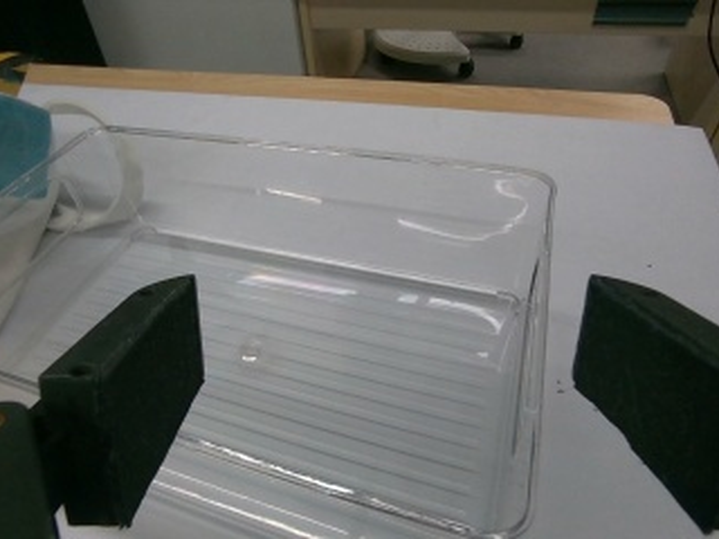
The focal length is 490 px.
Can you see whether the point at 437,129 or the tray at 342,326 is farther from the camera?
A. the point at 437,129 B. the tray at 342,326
A

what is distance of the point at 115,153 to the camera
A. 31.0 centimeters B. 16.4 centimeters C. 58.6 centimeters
A

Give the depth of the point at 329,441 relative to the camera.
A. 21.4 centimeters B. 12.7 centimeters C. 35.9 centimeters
A

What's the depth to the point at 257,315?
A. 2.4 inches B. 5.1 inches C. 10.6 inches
C

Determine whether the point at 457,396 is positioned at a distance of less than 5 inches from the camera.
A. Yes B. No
B

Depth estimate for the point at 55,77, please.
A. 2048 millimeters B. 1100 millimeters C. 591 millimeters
C

